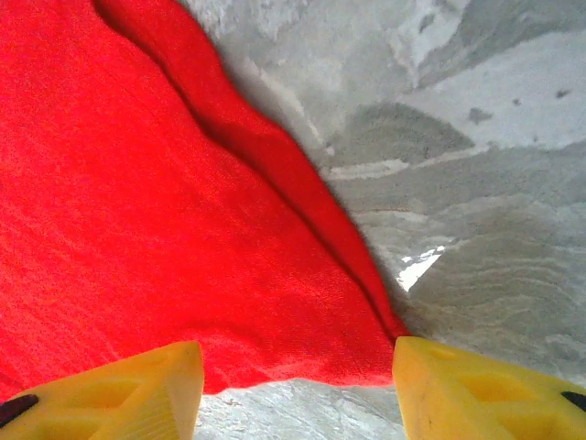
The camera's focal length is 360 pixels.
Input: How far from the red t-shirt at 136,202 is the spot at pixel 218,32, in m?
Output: About 0.068 m.
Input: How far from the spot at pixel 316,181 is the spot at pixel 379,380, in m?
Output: About 0.067 m.
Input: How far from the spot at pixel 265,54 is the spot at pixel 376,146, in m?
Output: About 0.033 m.
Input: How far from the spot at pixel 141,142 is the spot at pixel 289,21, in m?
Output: About 0.061 m.
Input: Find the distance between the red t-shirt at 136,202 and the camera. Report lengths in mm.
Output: About 126 mm.
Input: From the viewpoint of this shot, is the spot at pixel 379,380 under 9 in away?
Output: Yep.
